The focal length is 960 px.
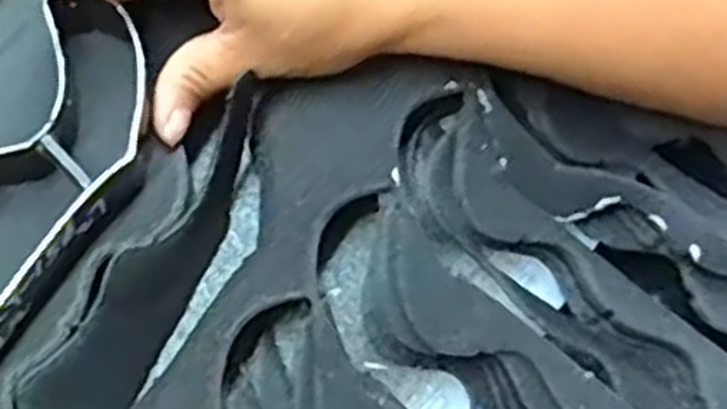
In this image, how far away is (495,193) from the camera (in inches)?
15.34

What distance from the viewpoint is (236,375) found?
14.62 inches

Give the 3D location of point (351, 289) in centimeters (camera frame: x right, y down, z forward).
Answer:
(-0.6, 3.5, 39.5)

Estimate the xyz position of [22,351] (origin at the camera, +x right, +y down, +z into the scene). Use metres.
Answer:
(-0.129, 0.056, 0.352)

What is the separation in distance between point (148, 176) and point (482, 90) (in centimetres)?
14.0

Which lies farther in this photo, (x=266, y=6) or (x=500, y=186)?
(x=500, y=186)

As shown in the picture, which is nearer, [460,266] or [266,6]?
[266,6]

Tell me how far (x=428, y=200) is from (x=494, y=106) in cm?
4.7

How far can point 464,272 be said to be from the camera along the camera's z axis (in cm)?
39.9

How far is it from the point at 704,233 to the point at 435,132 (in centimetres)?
11.3

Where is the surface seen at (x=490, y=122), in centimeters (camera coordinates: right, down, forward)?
(5.0, -3.4, 39.5)

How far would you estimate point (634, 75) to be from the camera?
14.70 inches

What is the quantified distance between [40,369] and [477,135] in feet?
0.635

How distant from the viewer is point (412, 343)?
360 millimetres

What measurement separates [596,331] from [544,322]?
2.2 centimetres

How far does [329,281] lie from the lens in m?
0.397

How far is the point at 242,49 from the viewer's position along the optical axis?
364 mm

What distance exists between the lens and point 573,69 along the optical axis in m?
0.376

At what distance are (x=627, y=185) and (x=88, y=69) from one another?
228 millimetres

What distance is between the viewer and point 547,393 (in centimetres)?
36.1
